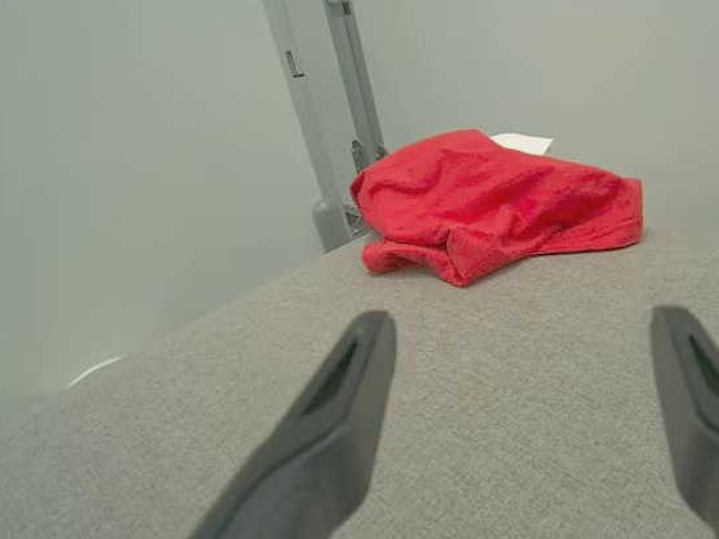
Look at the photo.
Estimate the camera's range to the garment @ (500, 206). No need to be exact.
47 centimetres
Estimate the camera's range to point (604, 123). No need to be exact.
81 centimetres
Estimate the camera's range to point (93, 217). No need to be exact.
85 centimetres
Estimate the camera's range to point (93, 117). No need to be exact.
83 centimetres
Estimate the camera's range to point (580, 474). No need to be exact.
25 centimetres
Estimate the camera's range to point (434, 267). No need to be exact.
44 centimetres
